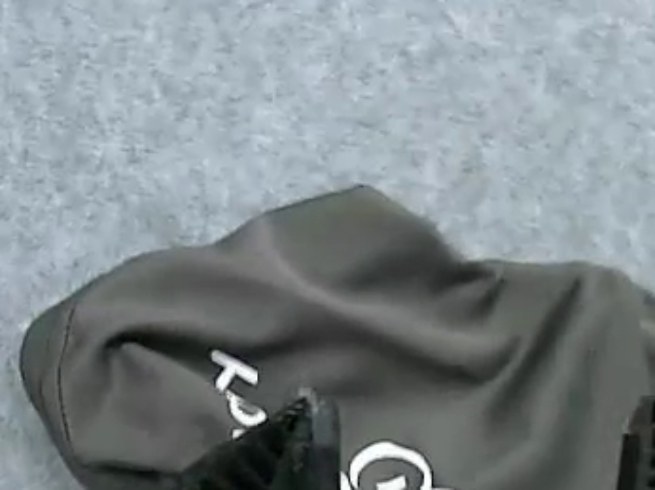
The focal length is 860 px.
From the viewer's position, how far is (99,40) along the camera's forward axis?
320mm

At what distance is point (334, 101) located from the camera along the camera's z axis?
0.33m

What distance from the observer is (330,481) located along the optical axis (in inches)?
4.74

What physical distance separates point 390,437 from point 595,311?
9.2 cm

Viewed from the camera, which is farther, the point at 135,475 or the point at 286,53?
the point at 286,53

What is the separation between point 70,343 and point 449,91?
0.559 ft

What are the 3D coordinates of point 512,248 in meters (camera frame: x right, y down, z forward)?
(0.071, 0.001, 0.327)

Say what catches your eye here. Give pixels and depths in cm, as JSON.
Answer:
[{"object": "olive shirt", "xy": [413, 366], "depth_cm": 29.7}]

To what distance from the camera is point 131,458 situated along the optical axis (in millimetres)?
274

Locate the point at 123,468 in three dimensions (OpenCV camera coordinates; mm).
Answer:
(-65, 72, 277)

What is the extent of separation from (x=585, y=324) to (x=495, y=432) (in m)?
0.05

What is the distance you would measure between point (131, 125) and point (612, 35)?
0.20 m

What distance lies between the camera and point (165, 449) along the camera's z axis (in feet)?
0.89

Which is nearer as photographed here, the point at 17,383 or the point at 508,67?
the point at 17,383

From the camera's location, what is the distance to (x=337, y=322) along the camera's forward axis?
0.29m

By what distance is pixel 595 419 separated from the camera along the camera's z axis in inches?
11.93

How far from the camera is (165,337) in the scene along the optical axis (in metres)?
0.28
